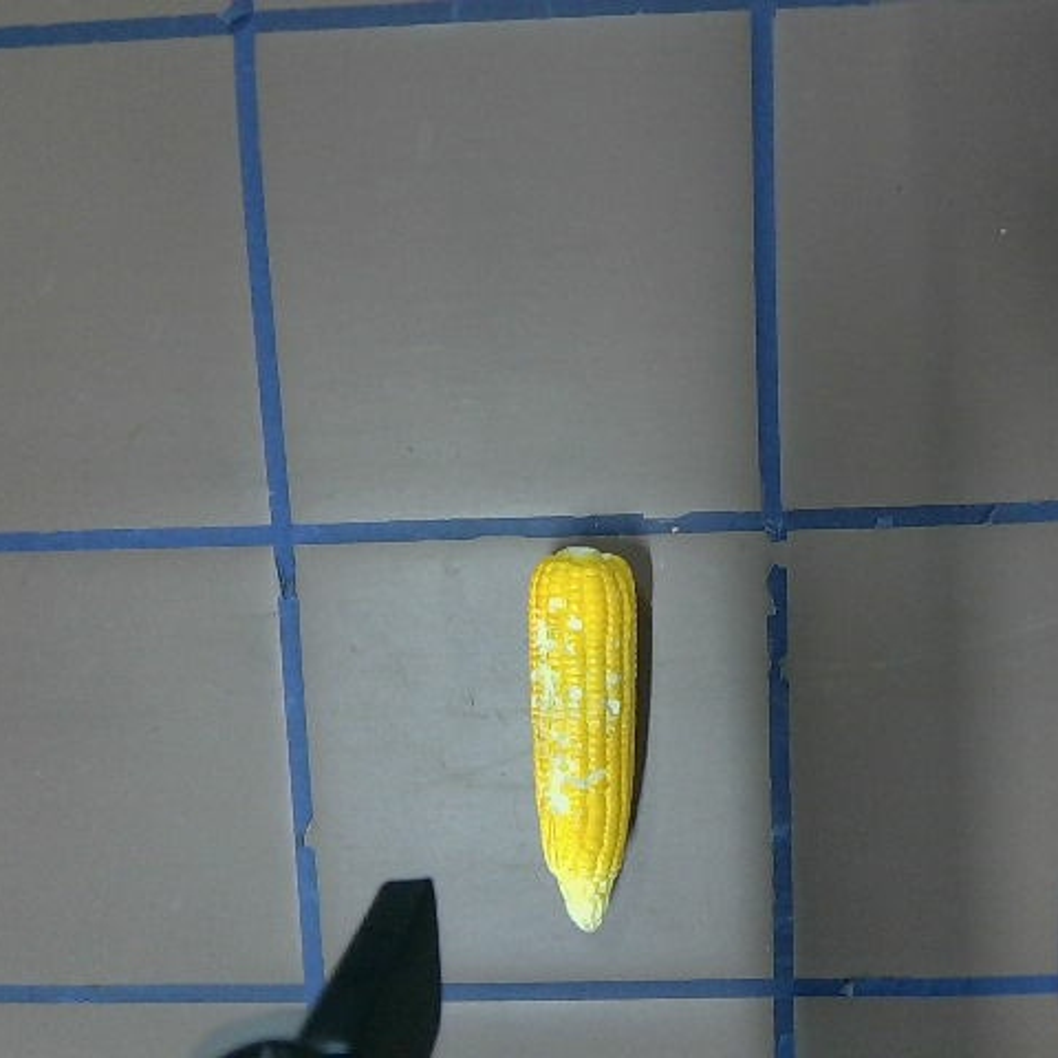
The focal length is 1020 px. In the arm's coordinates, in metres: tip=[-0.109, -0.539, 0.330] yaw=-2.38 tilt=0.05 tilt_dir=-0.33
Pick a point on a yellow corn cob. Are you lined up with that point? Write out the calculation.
Yellow corn cob: pixel (580, 589)
Going straight down, the gripper lands at: (710, 602)
Offset right in the picture ~ -0.057 m
Offset up in the picture ~ 0.014 m
Picture right, in the arm's axes = (cos(yaw), sin(yaw)) = (cos(-2.38), sin(-2.38)) = (-0.724, -0.690)
Picture up, in the arm's axes = (-sin(yaw), cos(yaw)) = (0.690, -0.724)
Move = offset right * picture right + offset up * picture up = -0.057 * (-0.724, -0.690) + 0.014 * (0.690, -0.724) = (0.051, 0.029) m
Target = tip + move = (-0.109, -0.539) + (0.051, 0.029) = (-0.058, -0.510) m
Length of the move = sqrt(0.051**2 + 0.029**2) = 0.059 m
Lined up (within 0.02 m)? 0.059 >= 0.02, so no
